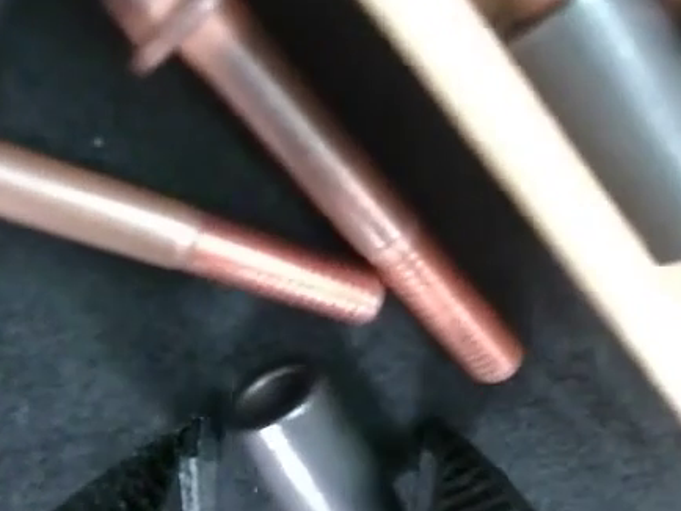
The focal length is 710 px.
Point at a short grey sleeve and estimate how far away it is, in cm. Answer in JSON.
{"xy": [320, 475], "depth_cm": 12.2}
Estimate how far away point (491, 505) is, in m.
0.10
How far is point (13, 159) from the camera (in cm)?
10.1
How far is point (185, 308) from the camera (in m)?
0.12
